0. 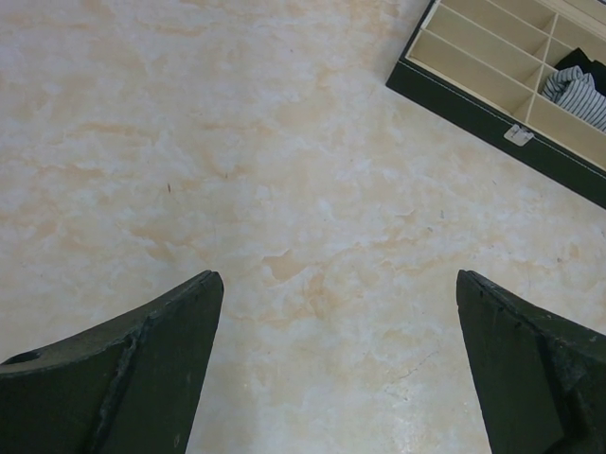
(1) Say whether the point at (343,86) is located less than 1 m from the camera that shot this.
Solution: Yes
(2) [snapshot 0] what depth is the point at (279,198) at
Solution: Maybe 0.425 m.
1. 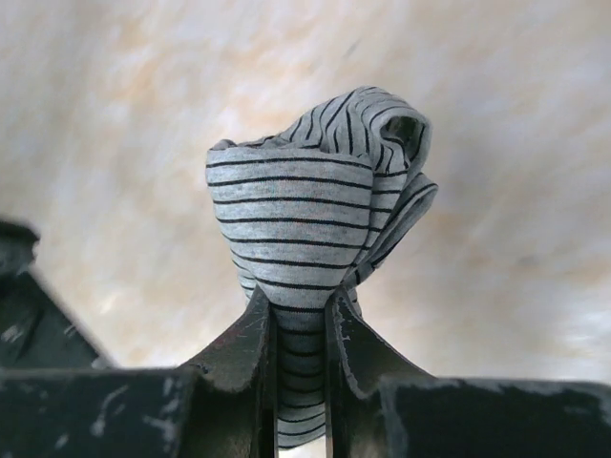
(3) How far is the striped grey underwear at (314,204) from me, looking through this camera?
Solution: I'd say 0.112 m.
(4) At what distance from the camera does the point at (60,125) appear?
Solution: Looks like 0.371 m.
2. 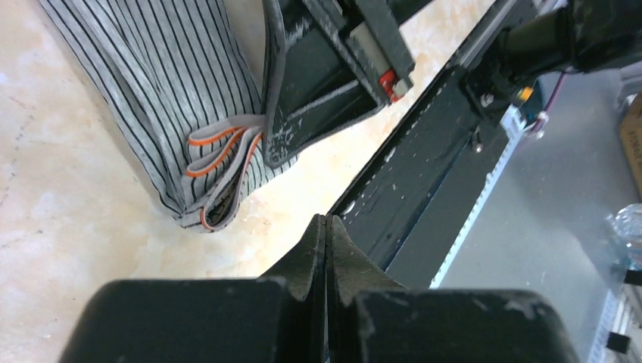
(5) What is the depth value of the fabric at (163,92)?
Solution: I'd say 0.191 m.
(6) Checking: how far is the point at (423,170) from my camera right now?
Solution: 0.308 m, roughly.
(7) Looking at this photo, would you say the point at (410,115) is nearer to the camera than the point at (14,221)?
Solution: No
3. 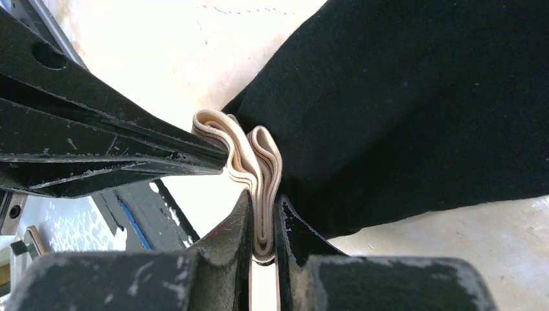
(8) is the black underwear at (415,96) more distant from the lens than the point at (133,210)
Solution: No
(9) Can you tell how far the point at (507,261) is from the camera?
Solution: Its depth is about 0.100 m.
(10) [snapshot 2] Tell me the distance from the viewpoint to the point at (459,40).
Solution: The camera is 0.349 m from the point at (459,40).
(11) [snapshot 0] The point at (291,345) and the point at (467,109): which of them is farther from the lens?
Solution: The point at (467,109), it's more distant.
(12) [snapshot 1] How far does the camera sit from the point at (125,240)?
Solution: Around 0.340 m.
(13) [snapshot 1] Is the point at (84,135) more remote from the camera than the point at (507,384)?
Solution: Yes
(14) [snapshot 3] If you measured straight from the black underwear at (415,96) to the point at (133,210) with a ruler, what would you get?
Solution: Approximately 0.258 m.
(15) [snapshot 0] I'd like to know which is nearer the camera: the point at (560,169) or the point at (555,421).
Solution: The point at (555,421) is nearer the lens.
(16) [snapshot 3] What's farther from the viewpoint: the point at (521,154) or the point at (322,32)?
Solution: The point at (322,32) is more distant.
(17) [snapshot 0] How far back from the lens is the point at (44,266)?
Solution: Approximately 0.366 m.
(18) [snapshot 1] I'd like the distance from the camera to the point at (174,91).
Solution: I'd estimate 0.308 m.
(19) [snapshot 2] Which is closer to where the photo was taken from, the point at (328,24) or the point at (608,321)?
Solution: The point at (328,24) is in front.
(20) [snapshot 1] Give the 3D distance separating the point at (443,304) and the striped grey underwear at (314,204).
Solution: It's about 0.145 m.
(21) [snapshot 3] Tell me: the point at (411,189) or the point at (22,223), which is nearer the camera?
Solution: I'd say the point at (411,189).
